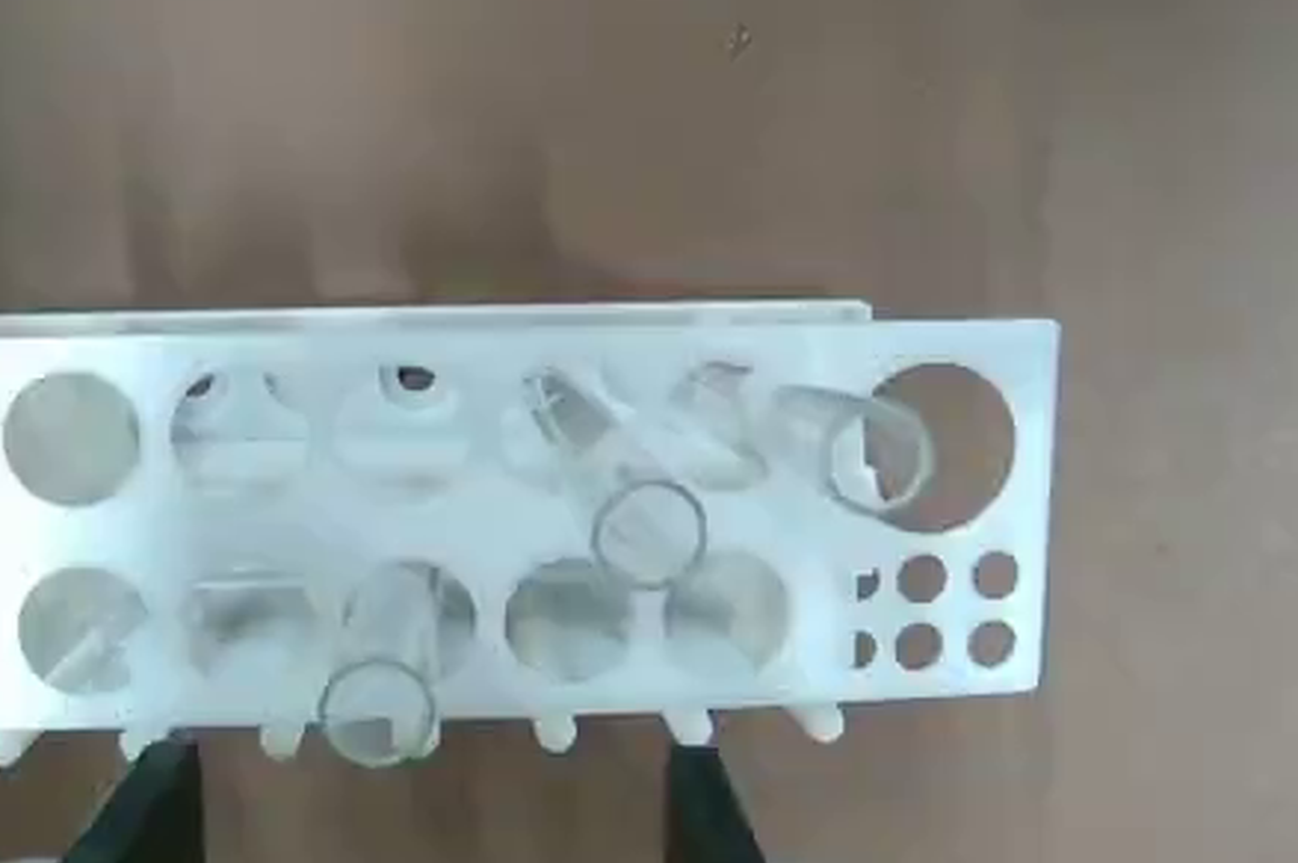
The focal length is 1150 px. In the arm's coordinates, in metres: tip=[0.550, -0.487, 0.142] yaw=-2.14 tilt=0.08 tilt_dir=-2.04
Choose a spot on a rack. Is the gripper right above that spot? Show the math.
Rack: at (403, 524)
Going straight down, the gripper lands at: (437, 705)
Error right in the picture ≈ -0.006 m
Error up in the picture ≈ 0.027 m
Picture right, in the arm's axes = (cos(yaw), sin(yaw)) = (cos(-2.14), sin(-2.14)) = (-0.539, -0.842)
Picture up, in the arm's axes = (-sin(yaw), cos(yaw)) = (0.842, -0.539)
Move = error right × picture right + error up × picture up = -0.006 × (-0.539, -0.842) + 0.027 × (0.842, -0.539) = (0.026, -0.010) m
Target = tip + move = (0.550, -0.487) + (0.026, -0.010) = (0.576, -0.497) m
Length of the move = √(0.026² + (-0.010)²) = 0.028 m
Lined up (within 0.02 m)? 0.028 ≥ 0.02, so no
